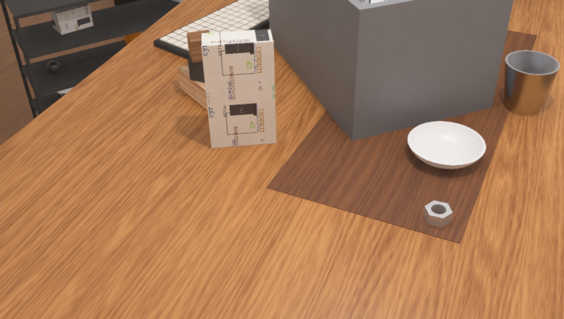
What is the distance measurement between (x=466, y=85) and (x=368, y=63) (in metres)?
0.197

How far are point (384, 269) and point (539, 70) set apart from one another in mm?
504

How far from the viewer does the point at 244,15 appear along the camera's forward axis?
1387mm

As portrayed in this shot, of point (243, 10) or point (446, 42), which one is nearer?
point (446, 42)

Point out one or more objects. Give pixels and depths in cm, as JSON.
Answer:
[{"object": "cup", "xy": [525, 86], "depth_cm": 104.6}, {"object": "box", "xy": [240, 87], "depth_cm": 96.8}, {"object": "bowl", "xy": [446, 144], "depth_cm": 101.5}, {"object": "nut", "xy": [437, 214], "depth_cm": 86.5}]

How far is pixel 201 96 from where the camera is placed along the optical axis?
1.117 m

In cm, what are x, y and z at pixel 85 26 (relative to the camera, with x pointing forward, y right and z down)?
(217.1, -65.0, -44.1)

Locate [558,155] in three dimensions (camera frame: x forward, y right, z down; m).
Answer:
(0.997, 0.420, -0.007)

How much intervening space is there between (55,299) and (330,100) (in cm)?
53.3

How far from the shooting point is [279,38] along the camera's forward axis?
4.129ft

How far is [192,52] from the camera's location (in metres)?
1.073

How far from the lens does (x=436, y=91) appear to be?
3.413 feet

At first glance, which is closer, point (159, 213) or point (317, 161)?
point (159, 213)

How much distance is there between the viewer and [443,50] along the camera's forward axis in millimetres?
999

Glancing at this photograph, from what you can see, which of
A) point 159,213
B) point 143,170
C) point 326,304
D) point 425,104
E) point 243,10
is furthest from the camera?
point 243,10

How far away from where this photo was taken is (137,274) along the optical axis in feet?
2.666

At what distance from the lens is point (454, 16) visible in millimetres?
970

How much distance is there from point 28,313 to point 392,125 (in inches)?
23.52
